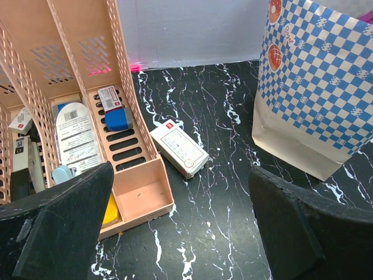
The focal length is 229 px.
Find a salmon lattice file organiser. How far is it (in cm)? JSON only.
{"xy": [143, 195], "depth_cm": 40.5}
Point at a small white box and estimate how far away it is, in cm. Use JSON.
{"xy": [179, 147], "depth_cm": 42.5}
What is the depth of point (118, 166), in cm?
43.4
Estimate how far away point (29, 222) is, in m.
0.070
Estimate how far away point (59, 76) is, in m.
0.454
